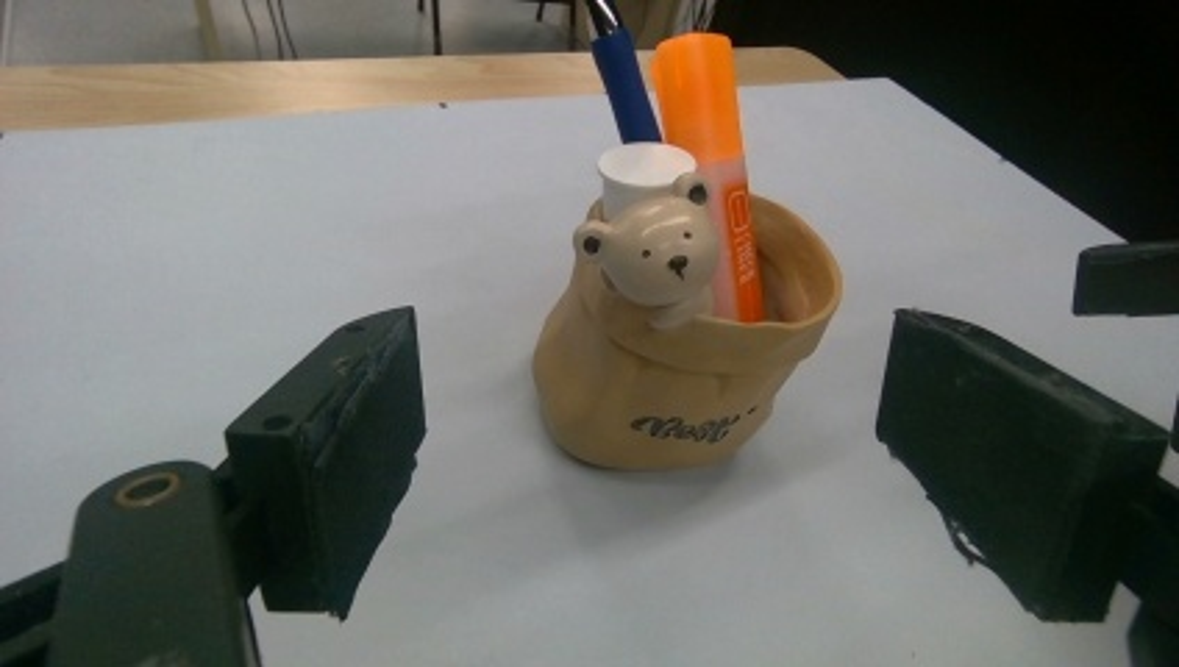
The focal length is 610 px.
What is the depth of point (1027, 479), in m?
0.072
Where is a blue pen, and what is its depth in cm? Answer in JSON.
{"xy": [615, 62], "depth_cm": 16.8}
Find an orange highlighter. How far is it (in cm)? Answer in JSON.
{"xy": [693, 76], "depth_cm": 16.9}
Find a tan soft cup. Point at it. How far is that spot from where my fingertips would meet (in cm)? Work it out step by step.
Where the fingertips would meet: pixel (640, 373), depth ≈ 11.4 cm
Tan soft cup: pixel (657, 396), depth ≈ 17.6 cm
Ahead = object depth - fingertip depth = 17.6 - 11.4 = 6.2 cm
Right of the fingertips ≈ 1.0 cm
Down from the fingertips ≈ 1.1 cm
Distance = √(ahead² + right² + down²) = √(6.2² + 1.0² + 1.1²) = 6.4 cm
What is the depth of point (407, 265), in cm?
25.8
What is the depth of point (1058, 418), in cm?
6.8
